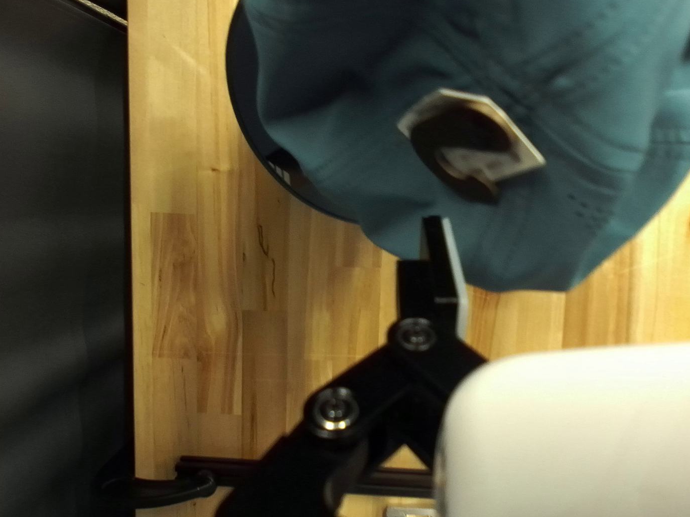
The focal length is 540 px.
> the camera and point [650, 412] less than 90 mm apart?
Yes.
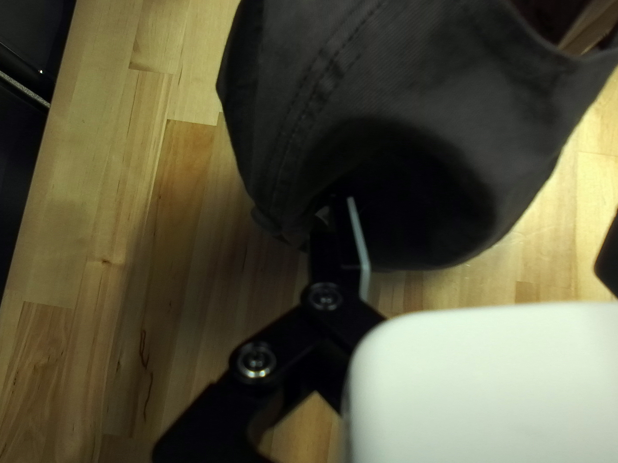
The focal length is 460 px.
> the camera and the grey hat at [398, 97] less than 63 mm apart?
No.
